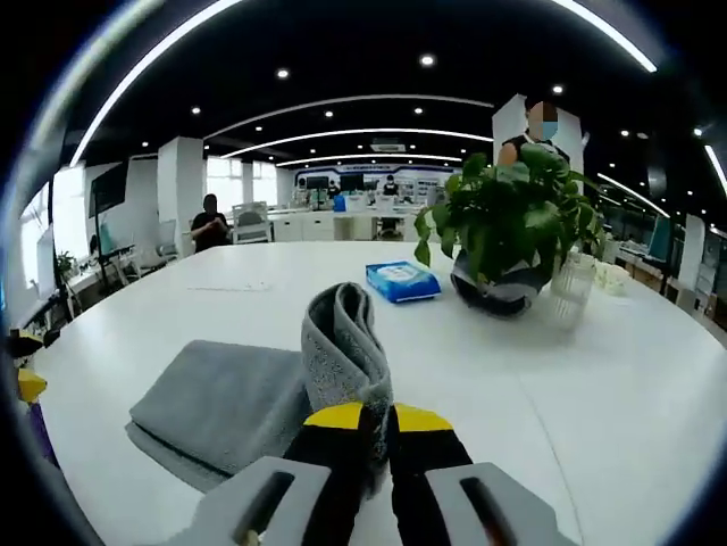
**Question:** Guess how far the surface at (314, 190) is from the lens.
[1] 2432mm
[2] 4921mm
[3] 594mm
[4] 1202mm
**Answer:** [2]

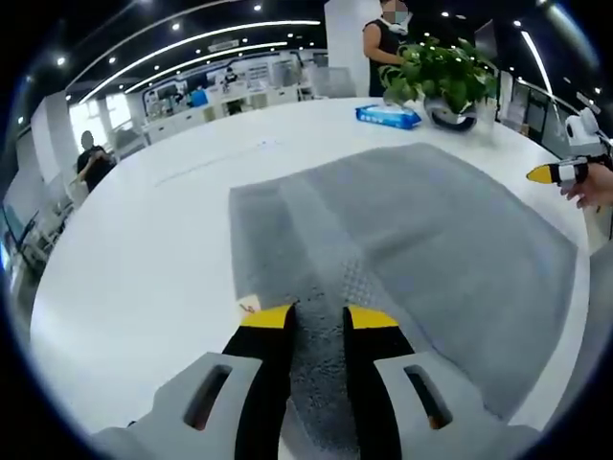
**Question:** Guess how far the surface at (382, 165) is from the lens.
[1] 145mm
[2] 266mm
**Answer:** [2]

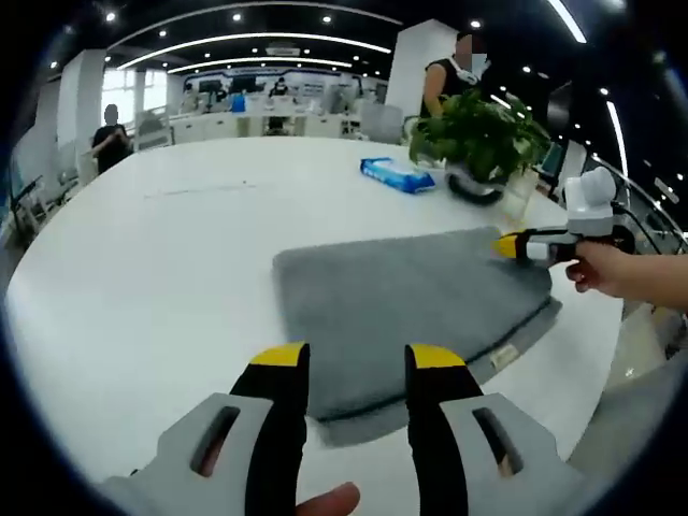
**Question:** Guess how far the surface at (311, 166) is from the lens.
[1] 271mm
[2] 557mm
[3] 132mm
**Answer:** [2]

